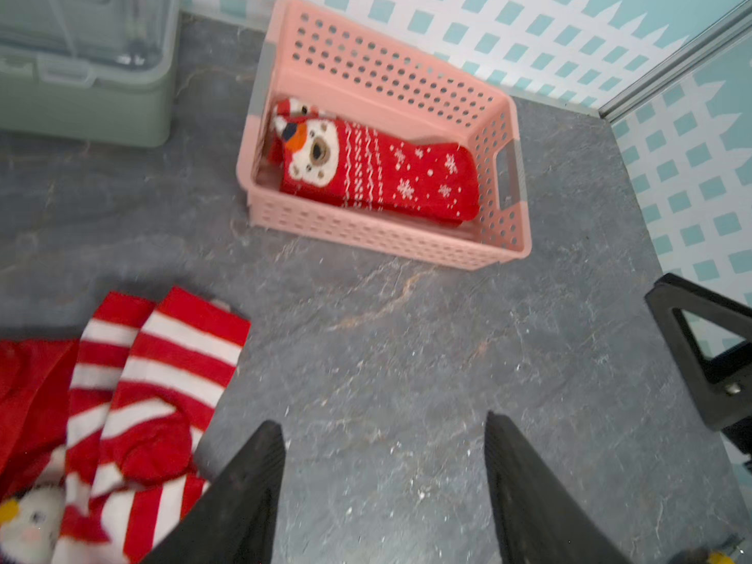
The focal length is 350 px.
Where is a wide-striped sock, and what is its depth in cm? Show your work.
Pixel: (179, 368)
Edges: (117, 384), (209, 422)
Apparent span = √((209 − 117)² + (422 − 384)²) = 100 px
Real span ≈ 7.1 cm
Distance from the camera = focal length × real span / apparent span = 350 × 7.1 / 100 = 24.9 cm
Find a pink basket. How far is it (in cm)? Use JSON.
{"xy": [333, 65], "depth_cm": 40.0}
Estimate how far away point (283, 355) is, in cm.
31.5
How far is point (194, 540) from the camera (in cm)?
5.9
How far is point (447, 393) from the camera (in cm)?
36.8
